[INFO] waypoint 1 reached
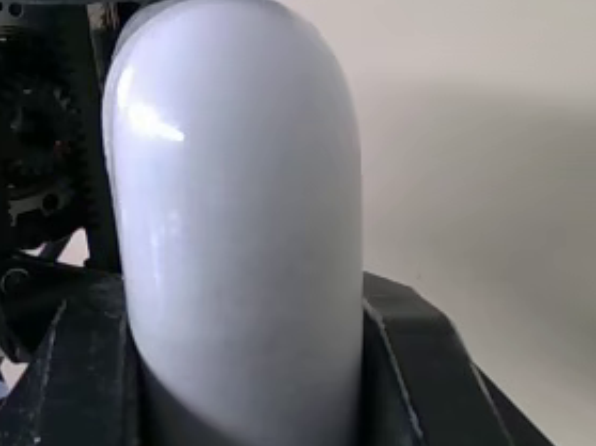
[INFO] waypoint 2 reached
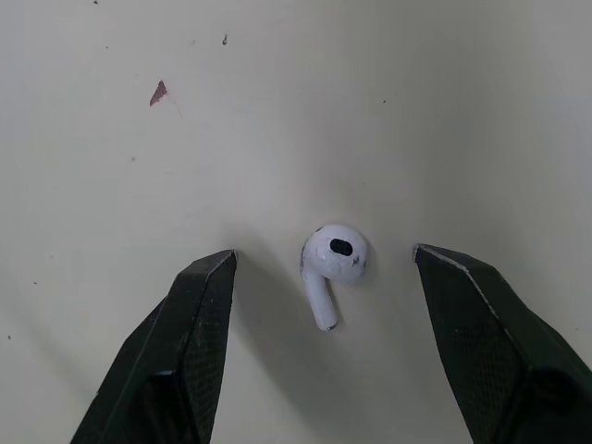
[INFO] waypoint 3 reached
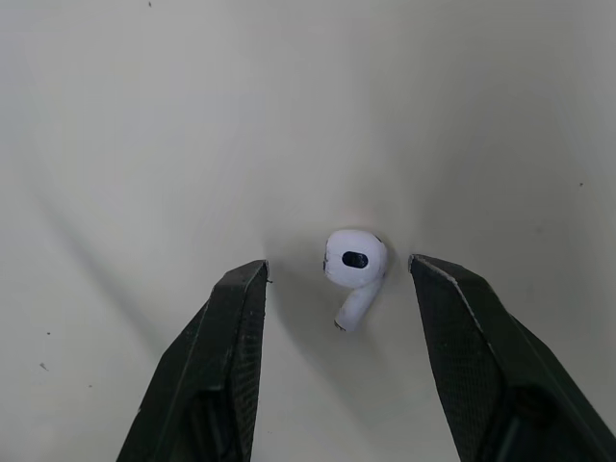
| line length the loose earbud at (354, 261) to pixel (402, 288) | 0.017 m |
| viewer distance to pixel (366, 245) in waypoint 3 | 0.096 m |
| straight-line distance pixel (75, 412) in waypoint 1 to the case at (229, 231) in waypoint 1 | 0.019 m |
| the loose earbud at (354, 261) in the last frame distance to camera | 0.098 m |
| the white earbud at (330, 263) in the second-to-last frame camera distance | 0.098 m |
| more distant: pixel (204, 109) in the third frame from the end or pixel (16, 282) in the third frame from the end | Pixel (16, 282) in the third frame from the end |
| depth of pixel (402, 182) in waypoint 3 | 0.095 m |
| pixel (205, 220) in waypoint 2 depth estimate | 0.104 m |
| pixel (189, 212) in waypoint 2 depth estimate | 0.104 m |
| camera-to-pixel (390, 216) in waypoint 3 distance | 0.098 m |
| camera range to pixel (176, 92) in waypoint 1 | 0.067 m |
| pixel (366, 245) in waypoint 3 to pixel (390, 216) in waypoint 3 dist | 0.010 m |
